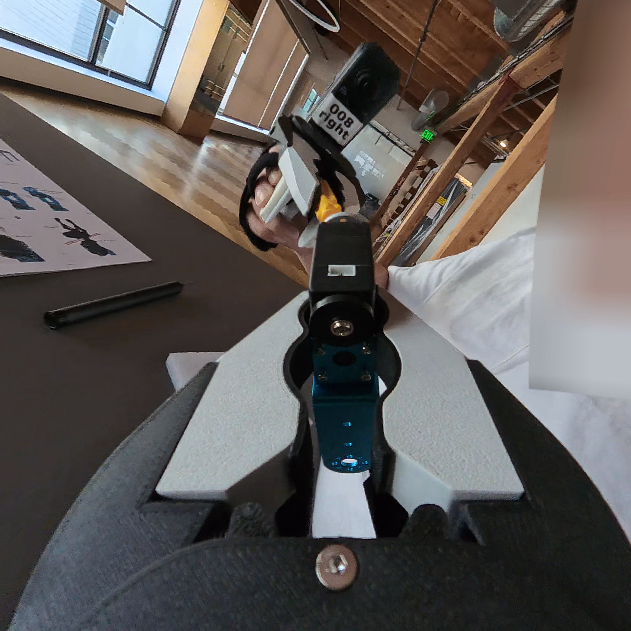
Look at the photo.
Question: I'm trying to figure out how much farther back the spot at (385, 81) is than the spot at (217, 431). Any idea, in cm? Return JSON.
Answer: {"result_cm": 21}

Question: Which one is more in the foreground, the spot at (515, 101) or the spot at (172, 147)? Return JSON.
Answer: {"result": "spot at (515, 101)"}

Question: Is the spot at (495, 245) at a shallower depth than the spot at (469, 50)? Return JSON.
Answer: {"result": true}

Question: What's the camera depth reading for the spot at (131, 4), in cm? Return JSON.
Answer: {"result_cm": 469}

